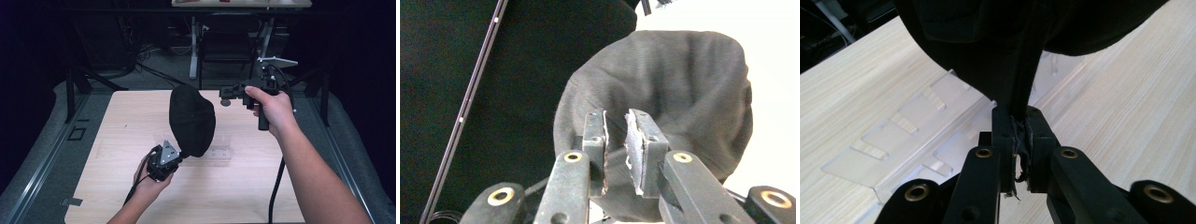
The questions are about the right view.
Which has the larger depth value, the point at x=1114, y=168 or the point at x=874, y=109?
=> The point at x=874, y=109.
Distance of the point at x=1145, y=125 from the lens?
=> Roughly 21.7 cm.
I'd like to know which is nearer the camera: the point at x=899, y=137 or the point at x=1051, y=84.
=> The point at x=899, y=137.
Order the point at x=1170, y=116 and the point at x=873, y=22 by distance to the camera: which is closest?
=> The point at x=1170, y=116.
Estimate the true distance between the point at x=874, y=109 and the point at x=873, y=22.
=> Roughly 79.8 cm.
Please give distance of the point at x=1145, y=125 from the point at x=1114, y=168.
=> Roughly 6.3 cm.
